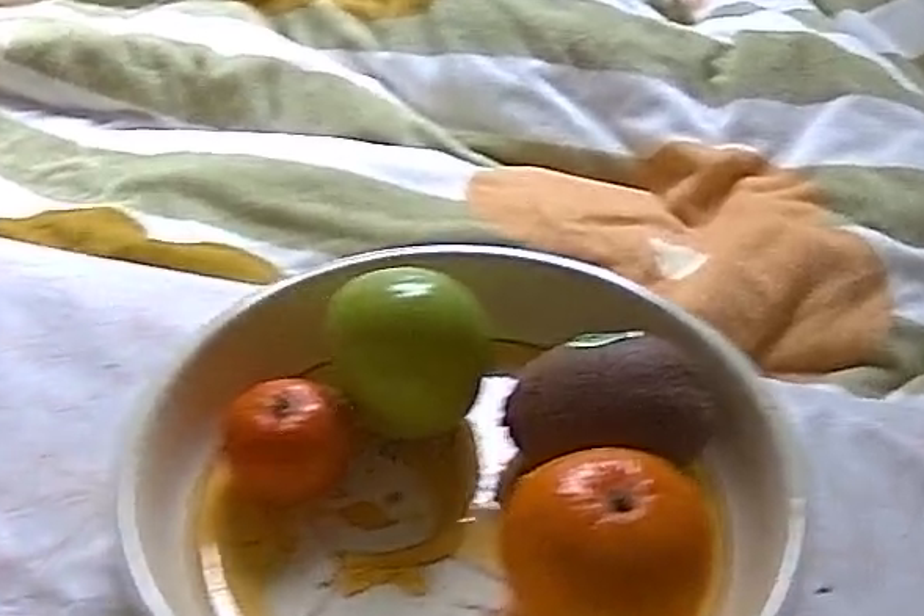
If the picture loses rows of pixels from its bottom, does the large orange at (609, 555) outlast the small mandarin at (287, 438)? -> no
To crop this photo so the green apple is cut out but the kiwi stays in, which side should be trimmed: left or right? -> left
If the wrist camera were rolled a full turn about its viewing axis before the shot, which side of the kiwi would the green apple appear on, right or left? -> left
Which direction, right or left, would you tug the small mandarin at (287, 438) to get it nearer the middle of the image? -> right
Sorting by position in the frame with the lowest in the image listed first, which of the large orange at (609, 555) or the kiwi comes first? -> the large orange
